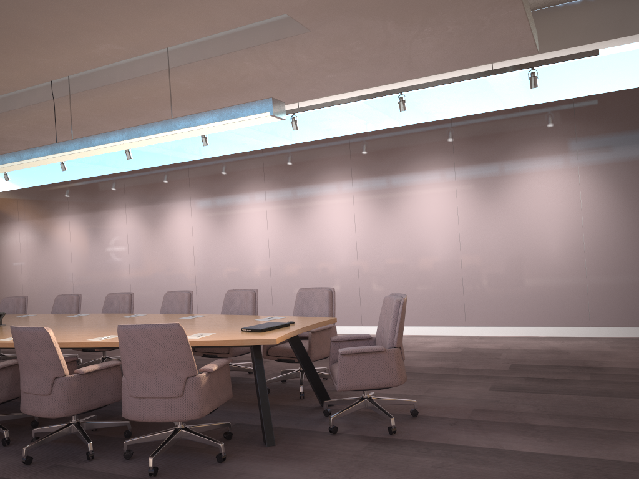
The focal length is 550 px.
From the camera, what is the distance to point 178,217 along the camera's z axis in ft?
32.6

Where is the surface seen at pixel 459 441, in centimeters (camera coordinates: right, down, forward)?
(94, 135, 369)

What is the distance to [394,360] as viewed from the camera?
398 centimetres

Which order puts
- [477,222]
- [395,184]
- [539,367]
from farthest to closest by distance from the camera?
[395,184]
[477,222]
[539,367]

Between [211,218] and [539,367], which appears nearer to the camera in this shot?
[539,367]

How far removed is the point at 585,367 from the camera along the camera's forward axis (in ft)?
17.9

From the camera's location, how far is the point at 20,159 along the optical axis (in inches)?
219

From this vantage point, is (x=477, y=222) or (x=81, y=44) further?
(x=477, y=222)

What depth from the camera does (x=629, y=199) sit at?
22.2 feet

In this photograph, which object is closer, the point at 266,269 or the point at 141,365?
the point at 141,365

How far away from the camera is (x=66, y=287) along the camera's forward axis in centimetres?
1125

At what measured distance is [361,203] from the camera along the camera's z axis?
27.4 ft

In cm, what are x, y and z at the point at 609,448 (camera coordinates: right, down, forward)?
(180, 129, 342)

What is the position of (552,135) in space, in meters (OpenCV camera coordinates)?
(3.01, -1.34, 7.15)

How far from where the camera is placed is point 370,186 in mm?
8279

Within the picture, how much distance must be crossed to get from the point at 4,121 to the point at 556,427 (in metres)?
6.59

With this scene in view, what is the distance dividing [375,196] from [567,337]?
3.23m

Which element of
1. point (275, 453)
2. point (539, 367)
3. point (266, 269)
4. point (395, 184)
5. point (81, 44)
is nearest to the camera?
point (275, 453)

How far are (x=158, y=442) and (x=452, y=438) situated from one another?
2.13 meters

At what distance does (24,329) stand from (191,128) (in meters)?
1.99

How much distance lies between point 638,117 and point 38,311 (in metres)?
11.4

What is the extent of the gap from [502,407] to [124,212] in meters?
8.21

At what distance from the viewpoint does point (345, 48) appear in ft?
16.0
